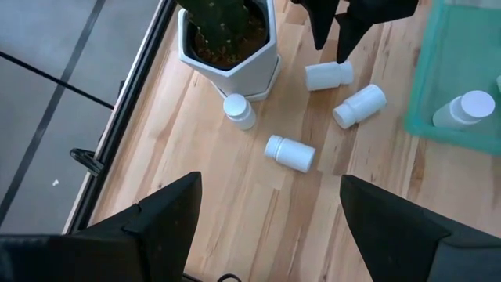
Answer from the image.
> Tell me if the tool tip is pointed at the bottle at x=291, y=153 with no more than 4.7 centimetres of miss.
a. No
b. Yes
a. No
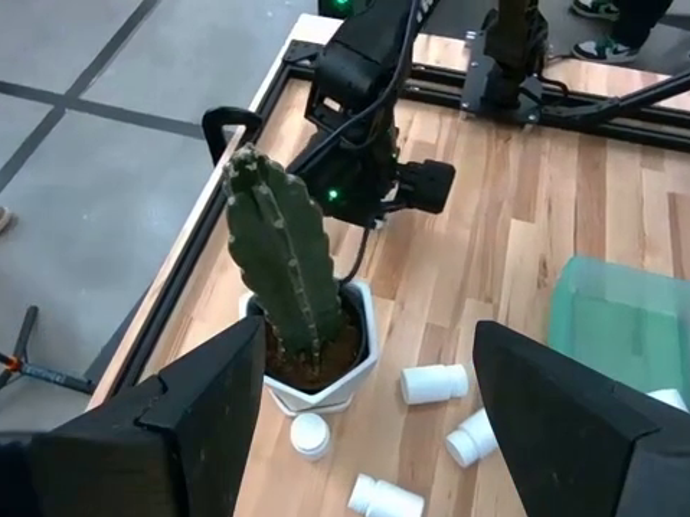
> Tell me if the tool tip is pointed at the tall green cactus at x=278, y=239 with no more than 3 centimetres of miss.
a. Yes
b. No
b. No
